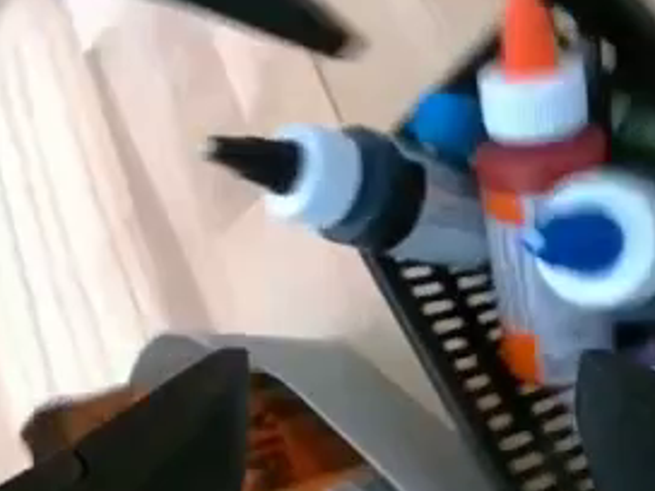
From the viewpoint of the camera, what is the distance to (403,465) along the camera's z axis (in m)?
0.243

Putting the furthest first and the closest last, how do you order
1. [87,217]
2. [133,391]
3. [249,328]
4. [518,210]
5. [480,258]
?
[87,217] → [249,328] → [133,391] → [480,258] → [518,210]

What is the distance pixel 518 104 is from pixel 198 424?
0.140m

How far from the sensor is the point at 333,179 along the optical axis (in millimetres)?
208

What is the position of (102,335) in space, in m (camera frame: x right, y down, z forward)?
(-0.125, 0.050, 0.436)

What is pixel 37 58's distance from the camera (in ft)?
1.613

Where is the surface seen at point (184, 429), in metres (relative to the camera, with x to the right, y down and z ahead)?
(-0.015, 0.019, 0.080)

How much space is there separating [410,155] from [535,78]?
4.3cm

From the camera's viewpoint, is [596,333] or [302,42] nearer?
[302,42]

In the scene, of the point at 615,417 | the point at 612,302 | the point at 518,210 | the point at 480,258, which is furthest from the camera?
the point at 480,258

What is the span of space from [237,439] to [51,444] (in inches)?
6.83

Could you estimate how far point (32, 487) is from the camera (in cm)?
6.8

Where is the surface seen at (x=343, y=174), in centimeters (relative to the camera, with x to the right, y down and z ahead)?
(0.4, -1.9, 20.9)

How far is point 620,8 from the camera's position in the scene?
0.207m

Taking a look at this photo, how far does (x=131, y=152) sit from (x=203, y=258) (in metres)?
0.084

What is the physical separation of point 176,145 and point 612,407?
334 millimetres

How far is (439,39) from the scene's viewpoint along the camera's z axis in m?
0.299

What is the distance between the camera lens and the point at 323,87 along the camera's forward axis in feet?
1.105

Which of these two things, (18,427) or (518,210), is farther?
(18,427)

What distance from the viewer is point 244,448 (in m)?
0.102

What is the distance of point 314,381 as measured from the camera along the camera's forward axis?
27.5 cm

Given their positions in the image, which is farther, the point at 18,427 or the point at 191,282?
the point at 18,427

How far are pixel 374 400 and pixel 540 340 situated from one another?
0.081 meters
